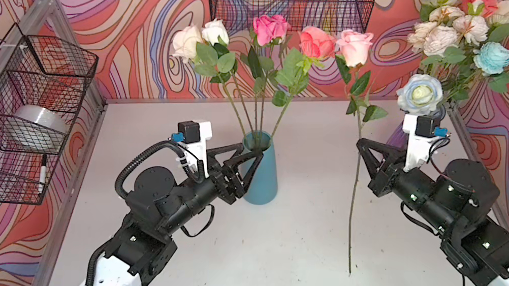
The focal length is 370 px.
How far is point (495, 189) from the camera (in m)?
0.494
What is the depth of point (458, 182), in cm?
50.1
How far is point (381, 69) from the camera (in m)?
1.194
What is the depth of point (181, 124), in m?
0.596
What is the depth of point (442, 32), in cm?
81.5
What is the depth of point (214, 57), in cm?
75.8
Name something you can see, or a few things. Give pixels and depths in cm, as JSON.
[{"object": "single white rosebud stem", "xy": [218, 58], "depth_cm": 76.1}, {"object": "teal peony flower stem", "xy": [493, 59], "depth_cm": 79.6}, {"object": "cream pink rose stem", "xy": [499, 20], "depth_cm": 83.3}, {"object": "small white pink rose spray", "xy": [204, 46], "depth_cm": 75.2}, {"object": "silver tape roll", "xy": [49, 129], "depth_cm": 71.6}]
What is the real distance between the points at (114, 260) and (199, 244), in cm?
40.8
